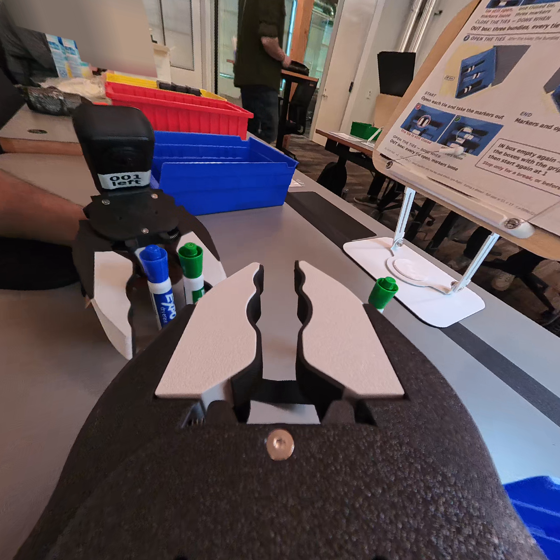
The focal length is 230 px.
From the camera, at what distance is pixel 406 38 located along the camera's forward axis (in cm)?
395.1

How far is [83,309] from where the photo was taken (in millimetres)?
261

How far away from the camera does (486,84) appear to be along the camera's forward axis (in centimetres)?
29.4

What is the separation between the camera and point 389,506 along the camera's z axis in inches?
1.63

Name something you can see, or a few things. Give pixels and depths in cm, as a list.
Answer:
- black strap (280, 390): 22.6 cm

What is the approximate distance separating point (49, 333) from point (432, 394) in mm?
321

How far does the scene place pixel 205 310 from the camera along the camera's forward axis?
0.09 meters

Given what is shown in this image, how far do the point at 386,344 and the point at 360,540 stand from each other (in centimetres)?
5.0

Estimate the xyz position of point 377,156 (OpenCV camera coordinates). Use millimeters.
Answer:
(171, -217, 412)

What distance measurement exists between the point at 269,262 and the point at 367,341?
1.046 feet

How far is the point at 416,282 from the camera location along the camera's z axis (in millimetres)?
407

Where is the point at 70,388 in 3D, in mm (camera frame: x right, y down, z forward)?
(-179, 93, 201)

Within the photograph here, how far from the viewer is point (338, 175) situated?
2.54 metres

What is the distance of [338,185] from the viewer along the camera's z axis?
2.62 m

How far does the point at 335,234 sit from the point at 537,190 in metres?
0.30

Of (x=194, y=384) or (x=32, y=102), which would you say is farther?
(x=32, y=102)

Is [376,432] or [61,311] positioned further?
[61,311]

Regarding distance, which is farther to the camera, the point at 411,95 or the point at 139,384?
the point at 411,95
